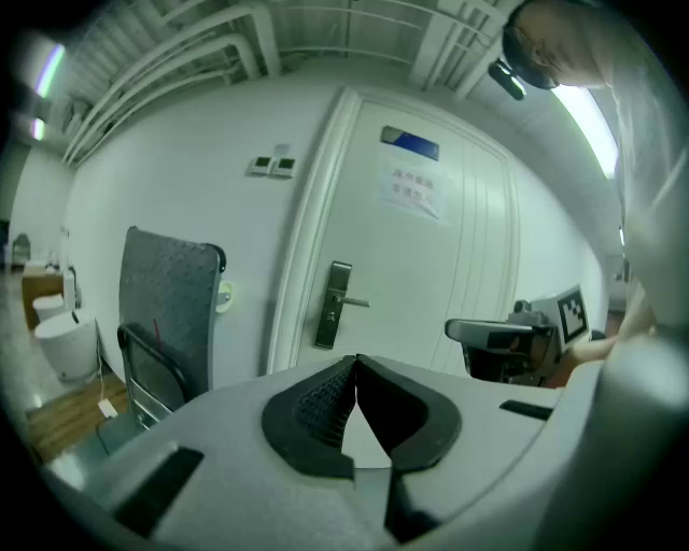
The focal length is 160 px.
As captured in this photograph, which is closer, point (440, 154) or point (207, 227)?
point (207, 227)

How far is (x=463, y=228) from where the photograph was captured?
0.622 metres

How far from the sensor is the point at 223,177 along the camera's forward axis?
569 millimetres

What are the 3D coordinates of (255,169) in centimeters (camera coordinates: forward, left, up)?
(56.7, 38.9, 44.9)

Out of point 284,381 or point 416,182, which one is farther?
point 416,182

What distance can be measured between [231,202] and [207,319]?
0.480 meters

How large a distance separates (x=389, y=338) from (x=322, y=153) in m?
0.790

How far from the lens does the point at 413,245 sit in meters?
0.610

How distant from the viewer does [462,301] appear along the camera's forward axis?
0.614 meters

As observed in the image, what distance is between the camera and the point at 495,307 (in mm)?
620

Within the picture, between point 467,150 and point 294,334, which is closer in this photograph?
point 294,334

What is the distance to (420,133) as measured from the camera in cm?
62.5

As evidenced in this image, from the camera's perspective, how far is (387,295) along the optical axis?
1.972 feet

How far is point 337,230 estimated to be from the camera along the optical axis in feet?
1.959

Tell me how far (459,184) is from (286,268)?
2.802 ft

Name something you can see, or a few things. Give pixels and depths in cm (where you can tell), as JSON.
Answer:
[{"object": "paper notice", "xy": [409, 189], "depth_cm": 61.4}, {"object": "white door", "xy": [431, 269], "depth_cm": 61.2}, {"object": "grey mesh chair", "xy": [162, 313]}, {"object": "white tub", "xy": [54, 334]}]

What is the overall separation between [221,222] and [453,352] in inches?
45.27

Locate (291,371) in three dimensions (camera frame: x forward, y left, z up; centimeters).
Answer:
(8.0, 3.1, -5.4)
